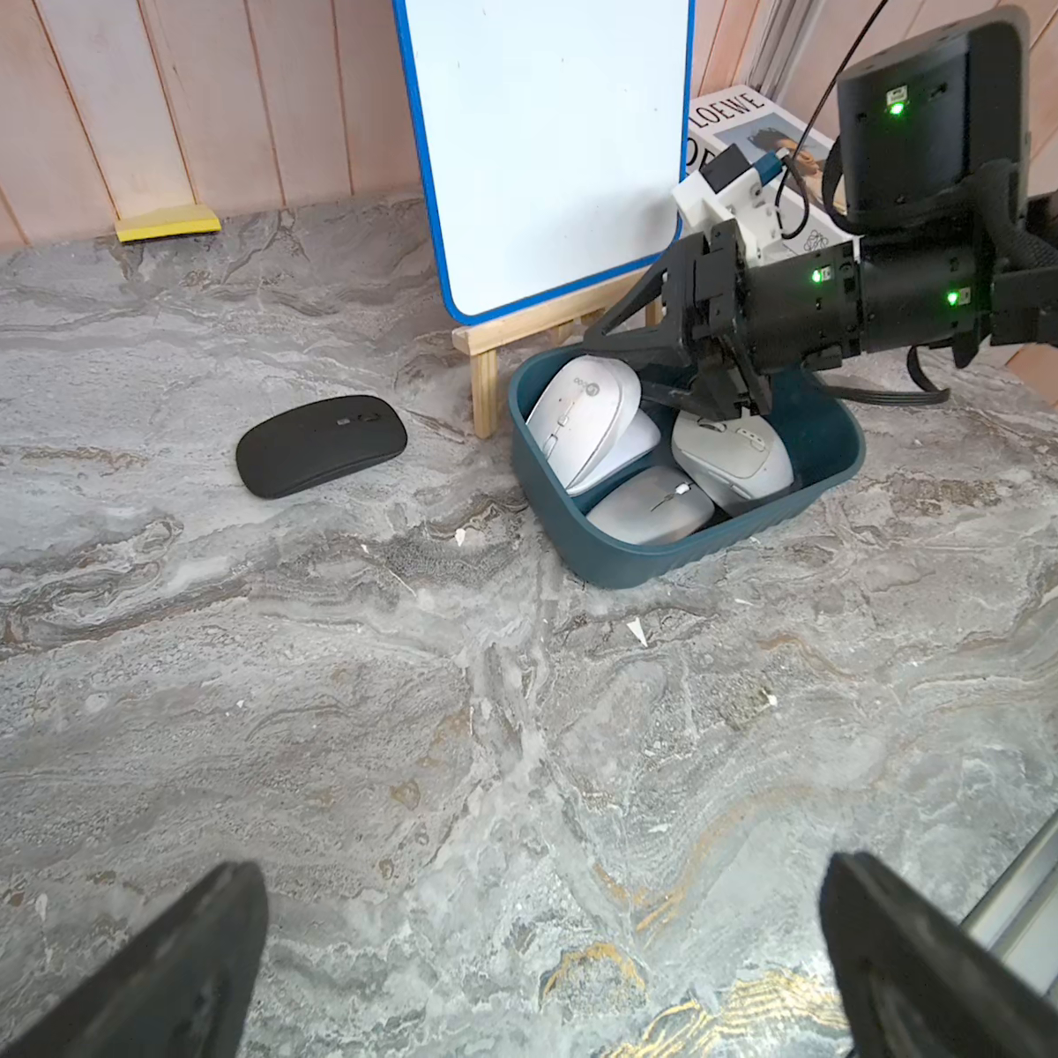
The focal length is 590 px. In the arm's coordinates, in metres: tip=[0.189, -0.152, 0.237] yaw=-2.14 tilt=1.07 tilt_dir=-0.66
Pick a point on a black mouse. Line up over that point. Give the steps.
Black mouse: pixel (326, 438)
Going straight down, the gripper lands at: (468, 934)
Gap right in the image ≈ -0.111 m
Gap up in the image ≈ 0.258 m
Image right, in the arm's axes = (cos(yaw), sin(yaw)) = (cos(-2.14), sin(-2.14)) = (-0.539, -0.842)
Image up, in the arm's axes = (-sin(yaw), cos(yaw)) = (0.842, -0.539)
Move = gap right · image right + gap up · image up = -0.111 · (-0.539, -0.842) + 0.258 · (0.842, -0.539) = (0.277, -0.046) m
New position = tip + move = (0.189, -0.152) + (0.277, -0.046) = (0.466, -0.198) m
Length of the move = √(0.277² + (-0.046)²) = 0.281 m
Lined up to begin with (within 0.02 m)? 0.281 ≥ 0.02, so no
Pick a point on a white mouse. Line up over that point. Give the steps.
White mouse: pixel (732, 453)
Going straight down, the gripper lands at: (468, 934)
Gap right in the image ≈ 0.156 m
Gap up in the image ≈ 0.253 m
Image right, in the arm's axes = (cos(yaw), sin(yaw)) = (cos(-2.14), sin(-2.14)) = (-0.539, -0.842)
Image up, in the arm's axes = (-sin(yaw), cos(yaw)) = (0.842, -0.539)
Move = gap right · image right + gap up · image up = 0.156 · (-0.539, -0.842) + 0.253 · (0.842, -0.539) = (0.129, -0.268) m
New position = tip + move = (0.189, -0.152) + (0.129, -0.268) = (0.318, -0.420) m
Length of the move = √(0.129² + (-0.268)²) = 0.297 m
Lined up to begin with (within 0.02 m)? 0.297 ≥ 0.02, so no
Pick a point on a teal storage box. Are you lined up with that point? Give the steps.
Teal storage box: pixel (815, 424)
Going straight down, the gripper lands at: (468, 934)
Gap right in the image ≈ 0.236 m
Gap up in the image ≈ 0.302 m
Image right, in the arm's axes = (cos(yaw), sin(yaw)) = (cos(-2.14), sin(-2.14)) = (-0.539, -0.842)
Image up, in the arm's axes = (-sin(yaw), cos(yaw)) = (0.842, -0.539)
Move = gap right · image right + gap up · image up = 0.236 · (-0.539, -0.842) + 0.302 · (0.842, -0.539) = (0.127, -0.361) m
New position = tip + move = (0.189, -0.152) + (0.127, -0.361) = (0.316, -0.513) m
Length of the move = √(0.127² + (-0.361)²) = 0.383 m
Lined up (within 0.02 m)? 0.383 ≥ 0.02, so no
